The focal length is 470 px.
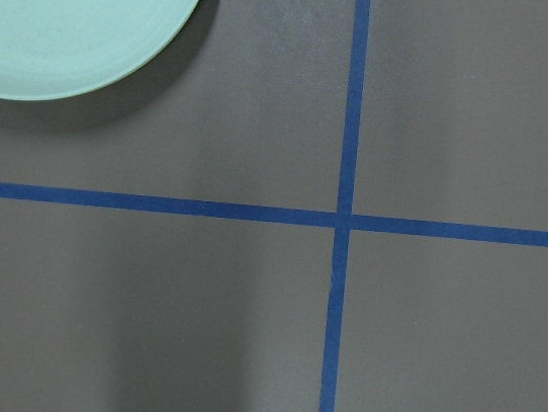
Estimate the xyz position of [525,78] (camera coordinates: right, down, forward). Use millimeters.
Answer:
(160, -81, 295)

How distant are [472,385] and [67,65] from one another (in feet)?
1.077

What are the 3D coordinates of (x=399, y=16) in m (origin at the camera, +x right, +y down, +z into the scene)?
(0.081, -0.122, 0.301)

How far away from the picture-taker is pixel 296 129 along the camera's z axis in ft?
0.998

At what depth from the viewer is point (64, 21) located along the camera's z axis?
309 millimetres

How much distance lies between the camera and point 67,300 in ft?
1.025

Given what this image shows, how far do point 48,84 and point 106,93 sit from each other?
36mm

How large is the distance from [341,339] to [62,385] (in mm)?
188

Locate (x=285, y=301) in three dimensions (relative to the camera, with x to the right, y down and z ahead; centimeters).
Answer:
(0.8, 6.2, 30.2)

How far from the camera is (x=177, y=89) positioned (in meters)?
0.310

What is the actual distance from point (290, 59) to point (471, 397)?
0.247 metres

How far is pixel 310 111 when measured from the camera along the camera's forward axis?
304 millimetres

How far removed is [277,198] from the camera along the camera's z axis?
0.304 meters

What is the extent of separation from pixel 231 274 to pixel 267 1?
180mm

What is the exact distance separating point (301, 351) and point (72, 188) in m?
0.186

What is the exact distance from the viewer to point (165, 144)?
31.0 cm

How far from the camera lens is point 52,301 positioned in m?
0.313

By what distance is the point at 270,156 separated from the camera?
0.305 meters
